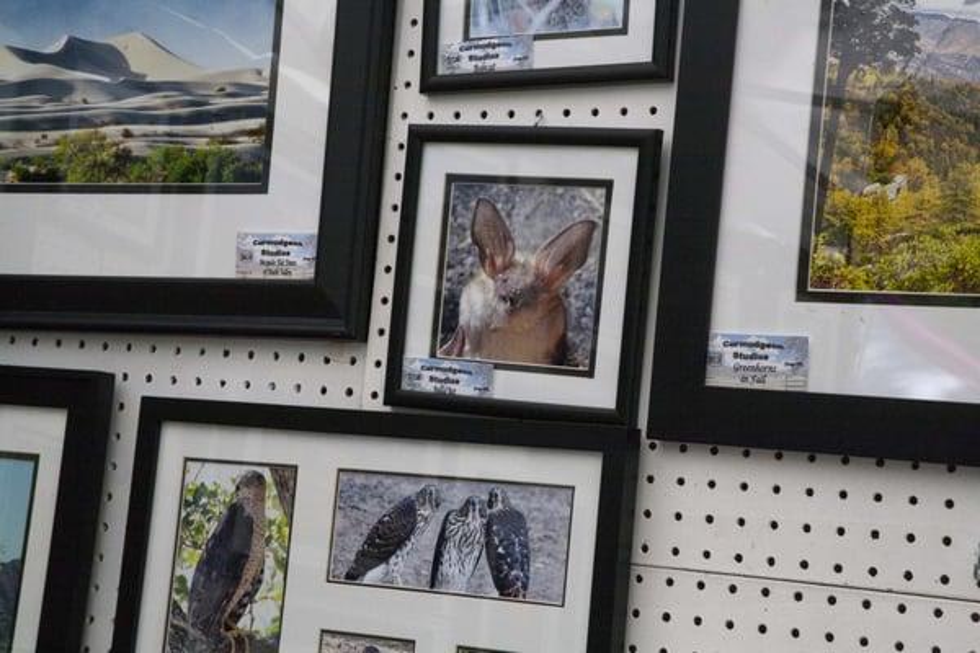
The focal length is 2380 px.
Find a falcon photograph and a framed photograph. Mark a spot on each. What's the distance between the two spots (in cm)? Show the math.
Falcon photograph: at (453, 536), depth ≈ 224.8 cm
Framed photograph: at (523, 271), depth ≈ 226.2 cm
Offset across the image ≈ 25.8 cm
Depth offset = 226.2 - 224.8 = 1.4 cm
Straight-line distance = √(offset across the image² + depth offset²) = √(25.8² + 1.4²) = 25.8 cm
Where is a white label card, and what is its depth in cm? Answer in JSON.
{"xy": [758, 361], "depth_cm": 215.3}
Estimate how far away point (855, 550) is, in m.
2.135
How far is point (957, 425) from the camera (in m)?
2.081
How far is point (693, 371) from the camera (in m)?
2.175
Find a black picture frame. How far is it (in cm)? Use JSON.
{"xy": [632, 283], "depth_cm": 221.3}
